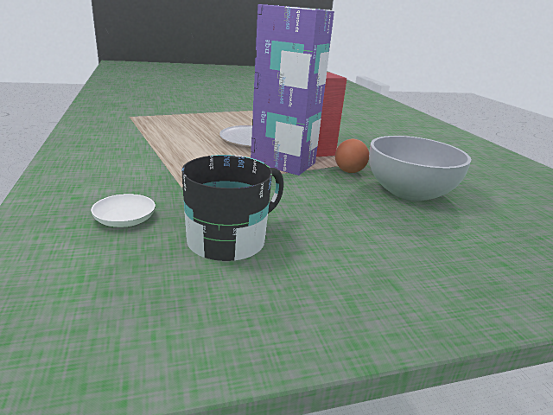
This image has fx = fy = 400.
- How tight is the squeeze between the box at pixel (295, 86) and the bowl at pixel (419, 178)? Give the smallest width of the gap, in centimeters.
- around 9.7 cm
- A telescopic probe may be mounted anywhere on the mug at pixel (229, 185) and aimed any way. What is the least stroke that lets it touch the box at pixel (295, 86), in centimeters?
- around 15.6 cm
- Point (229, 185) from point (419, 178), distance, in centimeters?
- around 25.7 cm
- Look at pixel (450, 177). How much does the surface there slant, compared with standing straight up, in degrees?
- around 6 degrees
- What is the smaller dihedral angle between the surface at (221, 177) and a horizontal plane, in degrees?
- around 88 degrees
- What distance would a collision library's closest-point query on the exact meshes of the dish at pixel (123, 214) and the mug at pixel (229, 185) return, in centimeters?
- around 5.0 cm
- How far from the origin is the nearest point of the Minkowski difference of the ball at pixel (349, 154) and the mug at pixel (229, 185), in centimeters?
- around 19.5 cm
